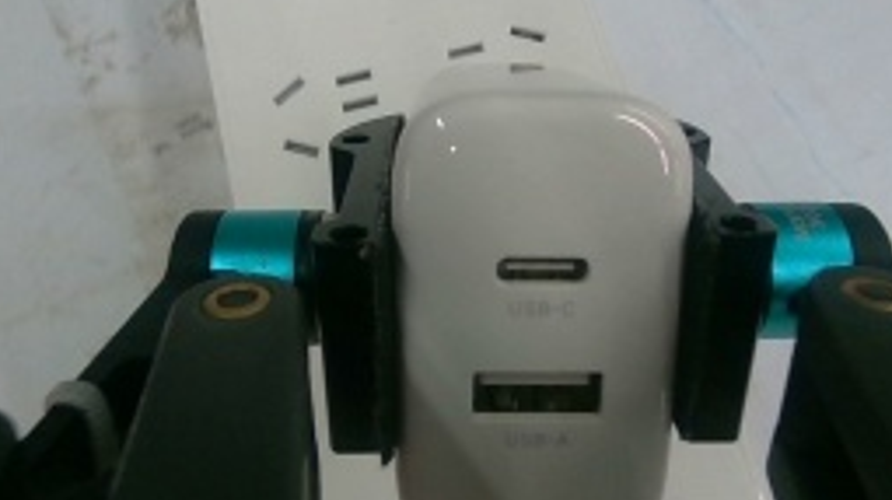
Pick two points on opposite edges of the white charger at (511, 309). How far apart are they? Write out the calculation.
Real span: about 3.3 cm
Edges: (400, 309), (676, 309)
Span in pixels = 676 - 400 = 276 px
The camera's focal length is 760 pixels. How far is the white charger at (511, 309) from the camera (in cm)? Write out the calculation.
Distance from the camera = focal length * real span / span in pixels = 760 * 3.3 / 276 = 9.1 cm
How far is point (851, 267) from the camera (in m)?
0.082
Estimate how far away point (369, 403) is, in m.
0.090
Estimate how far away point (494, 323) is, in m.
0.090
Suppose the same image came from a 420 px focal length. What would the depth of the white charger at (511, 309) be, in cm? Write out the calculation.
Distance from the camera = focal length * real span / span in pixels = 420 * 3.3 / 276 = 5.0 cm
